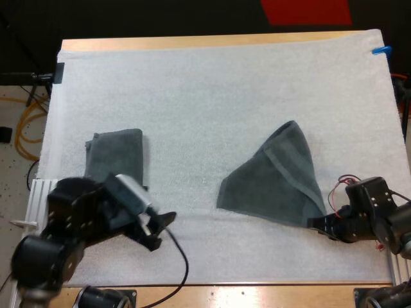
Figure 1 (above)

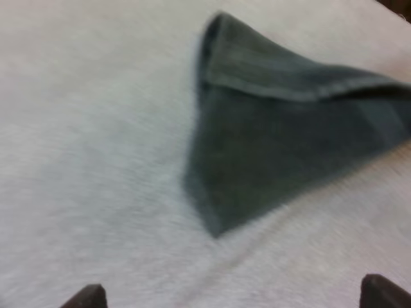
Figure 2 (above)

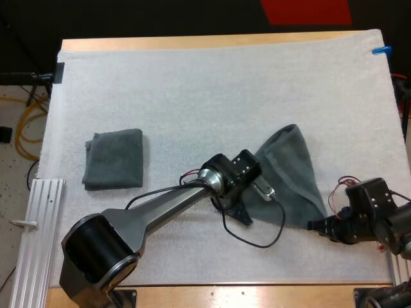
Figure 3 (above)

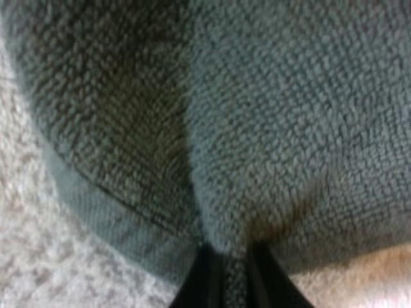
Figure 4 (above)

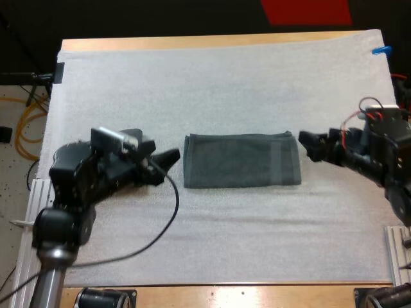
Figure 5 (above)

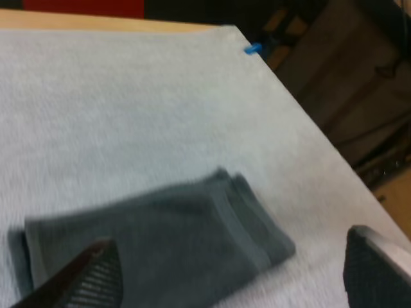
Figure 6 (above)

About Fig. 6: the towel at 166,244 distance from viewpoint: 42 cm
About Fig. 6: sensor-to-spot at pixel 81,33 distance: 57 cm
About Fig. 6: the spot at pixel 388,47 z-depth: 128 cm
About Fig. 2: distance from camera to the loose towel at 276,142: 42 cm
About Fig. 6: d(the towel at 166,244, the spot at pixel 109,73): 26 cm
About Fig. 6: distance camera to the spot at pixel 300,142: 68 cm
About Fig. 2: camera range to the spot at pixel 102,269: 34 cm
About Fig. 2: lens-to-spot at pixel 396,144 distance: 44 cm
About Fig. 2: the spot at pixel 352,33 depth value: 53 cm
